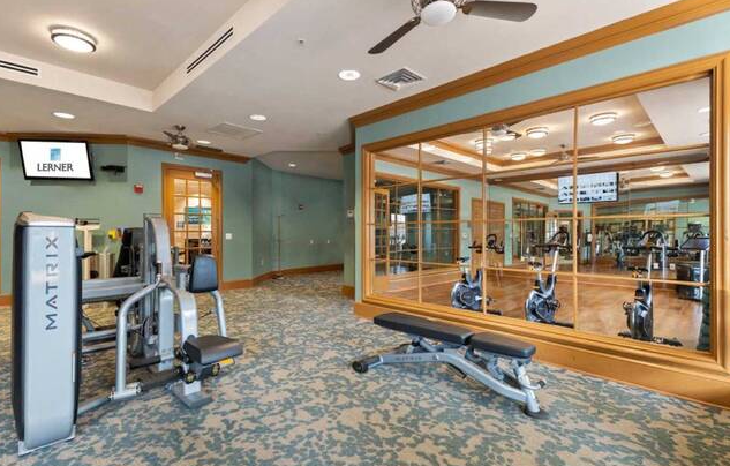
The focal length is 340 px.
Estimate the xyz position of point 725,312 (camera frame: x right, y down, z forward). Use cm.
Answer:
(252, 55, 236)

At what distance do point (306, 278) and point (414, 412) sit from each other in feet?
21.4

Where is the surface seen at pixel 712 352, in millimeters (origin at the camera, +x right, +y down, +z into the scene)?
(2491, 857, 2429)

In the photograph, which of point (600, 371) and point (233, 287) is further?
point (233, 287)

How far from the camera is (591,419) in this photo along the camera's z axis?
2.21 m

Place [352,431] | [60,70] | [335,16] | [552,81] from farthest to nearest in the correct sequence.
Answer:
[60,70]
[552,81]
[335,16]
[352,431]

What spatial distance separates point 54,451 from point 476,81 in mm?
4369

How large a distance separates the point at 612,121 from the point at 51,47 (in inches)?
276

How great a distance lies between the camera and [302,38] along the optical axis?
111 inches

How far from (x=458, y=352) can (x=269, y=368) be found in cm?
169

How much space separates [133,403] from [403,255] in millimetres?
5428

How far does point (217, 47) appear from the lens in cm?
314

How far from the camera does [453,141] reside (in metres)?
6.37

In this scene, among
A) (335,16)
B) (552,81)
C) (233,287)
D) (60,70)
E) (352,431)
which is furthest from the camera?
(233,287)

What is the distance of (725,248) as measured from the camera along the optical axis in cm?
237

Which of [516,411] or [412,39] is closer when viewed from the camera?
[516,411]

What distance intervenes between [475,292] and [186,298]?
3776 millimetres

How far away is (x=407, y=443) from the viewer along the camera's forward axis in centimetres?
195

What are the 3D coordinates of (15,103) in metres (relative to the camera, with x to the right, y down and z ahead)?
(-4.34, -1.61, 4.14)

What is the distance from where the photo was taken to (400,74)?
3492mm

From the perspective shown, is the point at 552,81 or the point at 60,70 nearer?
the point at 552,81

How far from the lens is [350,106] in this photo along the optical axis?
14.4 ft

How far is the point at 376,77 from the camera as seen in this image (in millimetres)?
3558
